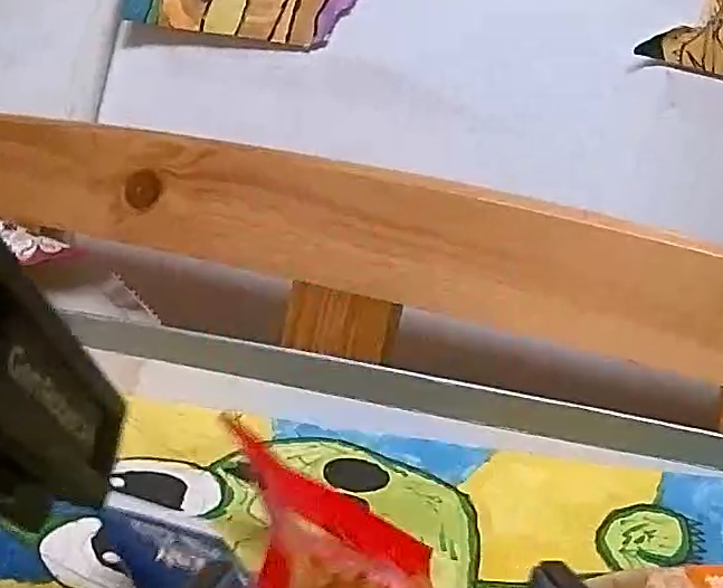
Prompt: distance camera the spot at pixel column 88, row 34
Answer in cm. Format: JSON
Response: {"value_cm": 47.5}

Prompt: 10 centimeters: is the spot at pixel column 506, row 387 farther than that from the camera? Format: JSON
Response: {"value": true}

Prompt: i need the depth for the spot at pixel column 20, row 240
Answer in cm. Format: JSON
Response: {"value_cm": 37.2}

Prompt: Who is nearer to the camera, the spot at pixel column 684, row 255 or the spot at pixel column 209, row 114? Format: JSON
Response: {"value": "spot at pixel column 684, row 255"}

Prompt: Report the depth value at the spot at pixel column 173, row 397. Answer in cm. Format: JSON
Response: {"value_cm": 35.0}

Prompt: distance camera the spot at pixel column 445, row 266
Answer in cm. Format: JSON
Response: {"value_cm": 34.5}

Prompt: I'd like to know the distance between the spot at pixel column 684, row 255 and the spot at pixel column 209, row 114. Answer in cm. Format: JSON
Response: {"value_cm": 26.8}

